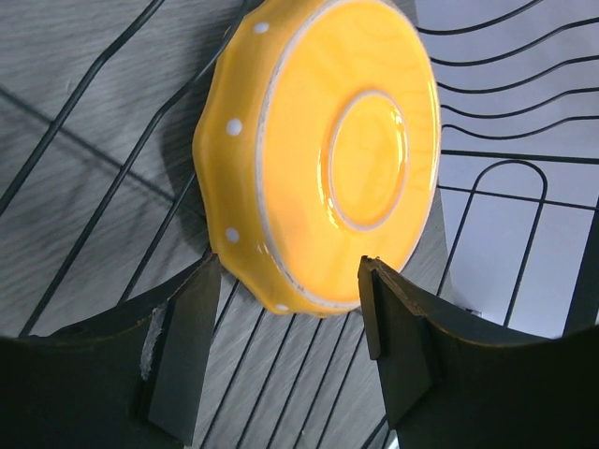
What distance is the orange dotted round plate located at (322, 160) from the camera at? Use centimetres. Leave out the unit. 17.3
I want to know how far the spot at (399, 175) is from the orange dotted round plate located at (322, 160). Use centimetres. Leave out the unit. 7.1
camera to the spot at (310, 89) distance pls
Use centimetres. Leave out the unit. 16.1
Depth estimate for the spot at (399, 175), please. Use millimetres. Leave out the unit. 223
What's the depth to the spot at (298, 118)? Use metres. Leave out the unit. 0.159
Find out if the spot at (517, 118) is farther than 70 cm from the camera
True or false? false
